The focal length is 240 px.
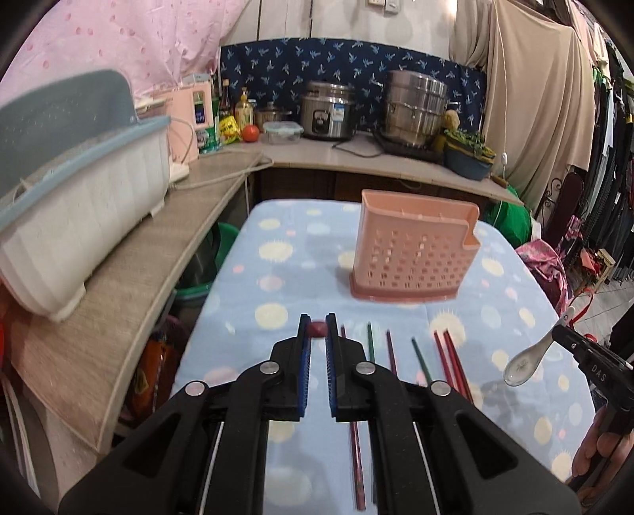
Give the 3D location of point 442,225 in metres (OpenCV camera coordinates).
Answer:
(0.154, -0.039, 0.271)

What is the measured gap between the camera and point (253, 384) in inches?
2.60

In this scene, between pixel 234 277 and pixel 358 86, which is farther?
pixel 358 86

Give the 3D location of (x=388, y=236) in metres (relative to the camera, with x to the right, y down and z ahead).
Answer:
(0.086, -0.025, 0.290)

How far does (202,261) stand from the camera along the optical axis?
63.3cm

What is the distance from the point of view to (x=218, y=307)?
0.329 meters

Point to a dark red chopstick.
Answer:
(317,329)

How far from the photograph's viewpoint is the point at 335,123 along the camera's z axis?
0.903m

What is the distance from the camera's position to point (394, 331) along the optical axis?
0.315 meters

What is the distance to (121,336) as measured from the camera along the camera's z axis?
19.8cm

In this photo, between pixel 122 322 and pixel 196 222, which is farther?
pixel 196 222

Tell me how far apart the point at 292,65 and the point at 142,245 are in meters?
1.154

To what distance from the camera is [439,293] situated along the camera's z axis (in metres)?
0.354

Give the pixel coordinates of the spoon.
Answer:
(531, 359)

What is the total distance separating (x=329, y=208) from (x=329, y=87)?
0.624 meters

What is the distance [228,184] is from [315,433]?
0.497 metres

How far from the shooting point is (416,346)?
11.56 inches

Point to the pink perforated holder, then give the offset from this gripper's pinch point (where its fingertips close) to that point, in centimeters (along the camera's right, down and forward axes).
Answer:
[412, 254], offset (12.5, -3.9, 17.3)

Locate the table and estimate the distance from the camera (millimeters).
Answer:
(254,285), 367 millimeters

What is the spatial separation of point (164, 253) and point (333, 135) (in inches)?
33.76
